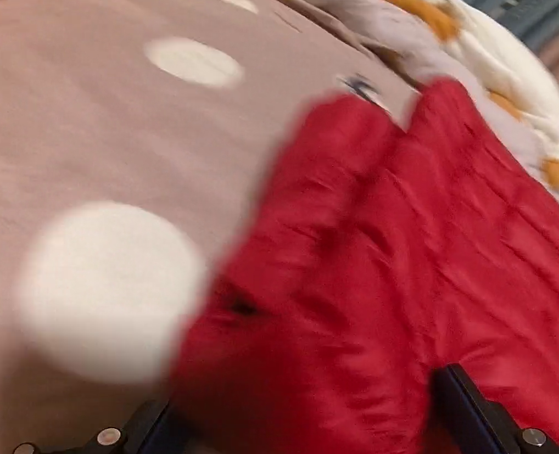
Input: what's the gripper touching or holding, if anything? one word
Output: jacket
Input: Estimate how far from the lens the spot seen at [382, 252] is. I need it in m.
Output: 0.106 meters
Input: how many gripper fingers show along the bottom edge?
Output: two
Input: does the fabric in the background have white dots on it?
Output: yes, it does
